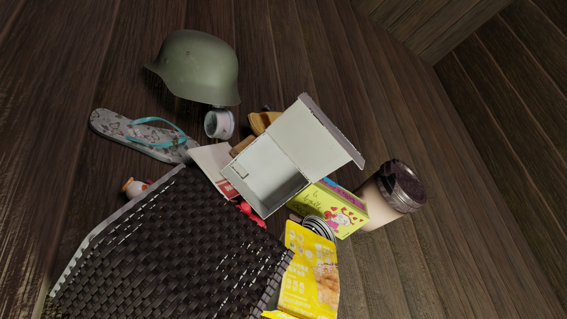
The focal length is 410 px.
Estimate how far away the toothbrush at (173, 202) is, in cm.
88.5
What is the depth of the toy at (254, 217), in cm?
97.3
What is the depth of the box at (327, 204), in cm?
116.5
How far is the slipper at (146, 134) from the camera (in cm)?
93.3
